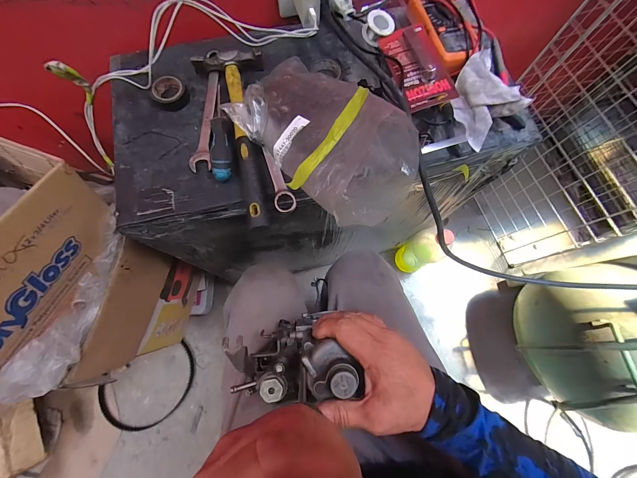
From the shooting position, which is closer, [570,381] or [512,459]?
[512,459]

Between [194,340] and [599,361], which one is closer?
[599,361]

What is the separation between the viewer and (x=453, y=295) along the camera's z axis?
92.1 centimetres

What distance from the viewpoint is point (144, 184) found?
1.247 ft

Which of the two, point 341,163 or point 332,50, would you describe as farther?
point 332,50

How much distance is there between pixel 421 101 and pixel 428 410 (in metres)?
0.36

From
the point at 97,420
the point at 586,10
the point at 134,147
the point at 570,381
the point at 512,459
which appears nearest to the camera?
the point at 512,459

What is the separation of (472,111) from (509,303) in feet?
2.46

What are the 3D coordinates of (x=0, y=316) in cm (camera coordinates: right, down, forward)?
(-40.4, 9.8, 35.1)

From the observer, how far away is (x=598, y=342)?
527 mm

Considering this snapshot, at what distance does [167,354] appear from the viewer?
87.3 centimetres

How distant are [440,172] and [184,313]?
738mm

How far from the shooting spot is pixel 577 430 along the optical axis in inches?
33.13

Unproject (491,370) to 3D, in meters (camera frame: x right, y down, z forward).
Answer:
(0.603, 0.456, 0.962)

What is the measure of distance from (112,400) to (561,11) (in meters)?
1.48

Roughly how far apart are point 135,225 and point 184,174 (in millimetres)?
94

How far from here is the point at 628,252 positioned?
2.943ft

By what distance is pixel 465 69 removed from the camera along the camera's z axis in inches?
15.14

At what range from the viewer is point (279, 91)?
0.35 m

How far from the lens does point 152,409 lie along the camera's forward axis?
33.01 inches

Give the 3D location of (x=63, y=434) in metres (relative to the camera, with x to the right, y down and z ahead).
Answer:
(-0.747, 0.572, 0.810)

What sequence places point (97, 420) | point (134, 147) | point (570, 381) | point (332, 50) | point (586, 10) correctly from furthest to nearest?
point (97, 420)
point (570, 381)
point (586, 10)
point (332, 50)
point (134, 147)

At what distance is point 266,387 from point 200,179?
0.913 ft
